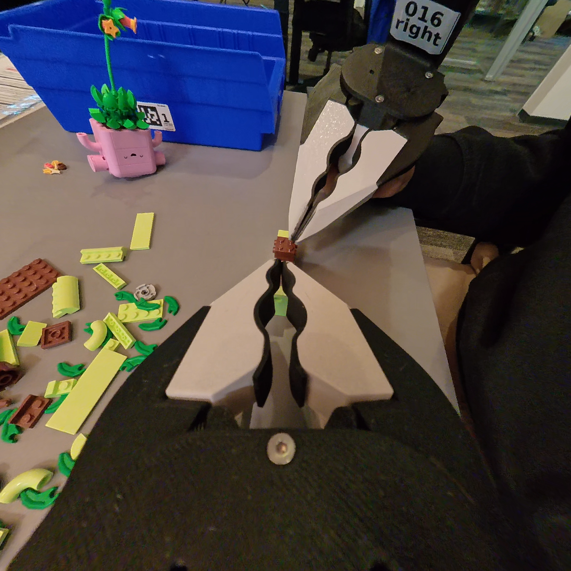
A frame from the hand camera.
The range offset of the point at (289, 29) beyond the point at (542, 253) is 100 inches.
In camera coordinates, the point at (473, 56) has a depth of 126 inches.
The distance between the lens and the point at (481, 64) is 121 inches.
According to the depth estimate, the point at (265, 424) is 6 inches from the camera.
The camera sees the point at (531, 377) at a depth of 5 inches.
